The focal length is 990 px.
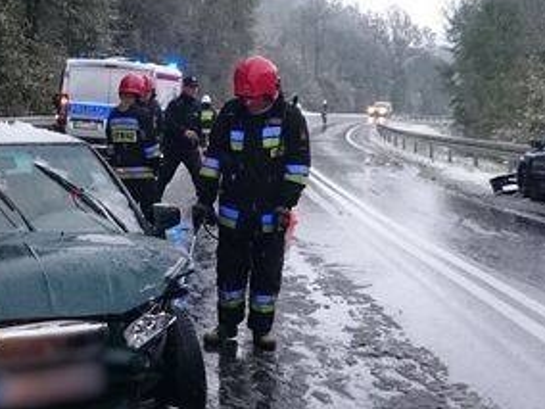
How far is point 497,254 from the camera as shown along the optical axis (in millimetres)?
12299

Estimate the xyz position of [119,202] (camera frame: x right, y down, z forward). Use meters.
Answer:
(-0.96, -0.01, 6.17)

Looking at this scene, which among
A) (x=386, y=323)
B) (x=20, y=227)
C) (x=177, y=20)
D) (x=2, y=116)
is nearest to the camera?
(x=20, y=227)

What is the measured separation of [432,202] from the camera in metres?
19.1

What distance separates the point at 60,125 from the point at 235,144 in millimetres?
13295

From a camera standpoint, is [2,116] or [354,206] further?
[2,116]

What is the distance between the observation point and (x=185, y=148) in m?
10.9

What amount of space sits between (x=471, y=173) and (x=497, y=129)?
1257 inches

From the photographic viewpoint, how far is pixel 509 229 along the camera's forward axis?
1512cm

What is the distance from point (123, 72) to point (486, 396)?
15066 millimetres

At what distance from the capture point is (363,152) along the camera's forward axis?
38.9 meters

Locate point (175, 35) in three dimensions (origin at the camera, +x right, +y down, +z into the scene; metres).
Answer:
(-6.04, -10.41, 61.35)

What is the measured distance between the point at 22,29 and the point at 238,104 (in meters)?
26.5

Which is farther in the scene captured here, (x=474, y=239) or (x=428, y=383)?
(x=474, y=239)

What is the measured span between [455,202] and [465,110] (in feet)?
186

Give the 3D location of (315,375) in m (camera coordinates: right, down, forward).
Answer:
(0.28, 1.12, 6.52)

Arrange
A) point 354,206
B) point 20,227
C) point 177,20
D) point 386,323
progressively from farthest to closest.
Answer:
point 177,20 → point 354,206 → point 386,323 → point 20,227

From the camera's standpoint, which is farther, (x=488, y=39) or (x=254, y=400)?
(x=488, y=39)

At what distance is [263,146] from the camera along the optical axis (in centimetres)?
691

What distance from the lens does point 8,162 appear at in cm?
604

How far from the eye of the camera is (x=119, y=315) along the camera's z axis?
15.2ft

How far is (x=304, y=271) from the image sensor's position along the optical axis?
34.6 feet

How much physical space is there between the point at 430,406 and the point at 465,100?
2792 inches
